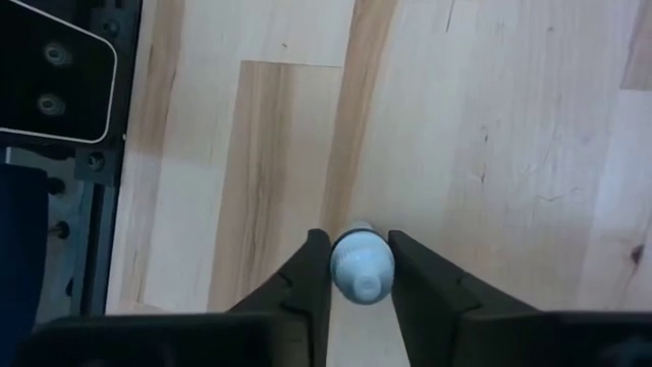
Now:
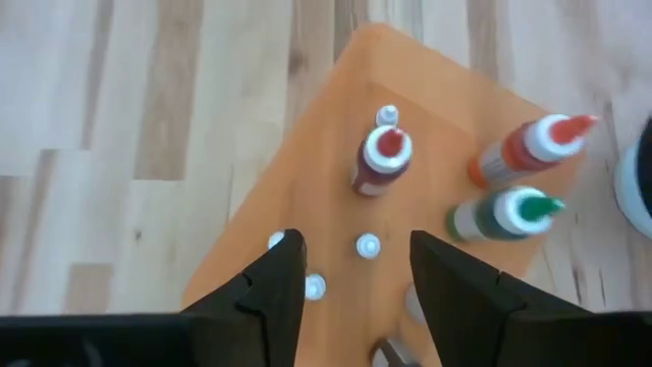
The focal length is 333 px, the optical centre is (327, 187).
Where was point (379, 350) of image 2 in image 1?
out of view
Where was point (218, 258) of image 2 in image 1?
out of view
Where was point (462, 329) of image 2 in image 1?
on the gripper
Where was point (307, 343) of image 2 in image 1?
out of view
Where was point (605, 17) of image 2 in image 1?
out of view
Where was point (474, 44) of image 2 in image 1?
out of view
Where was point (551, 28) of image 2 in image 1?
out of view
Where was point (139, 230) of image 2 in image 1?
out of view
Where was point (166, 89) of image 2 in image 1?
out of view
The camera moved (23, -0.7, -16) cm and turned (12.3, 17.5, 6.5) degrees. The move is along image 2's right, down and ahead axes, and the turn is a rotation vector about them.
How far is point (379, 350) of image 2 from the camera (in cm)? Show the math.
Match in image 1: out of view, so can't triangulate
Depth ≈ 25.6 cm
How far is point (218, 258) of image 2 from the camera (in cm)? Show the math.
Match in image 1: out of view, so can't triangulate
Depth ≈ 27.6 cm
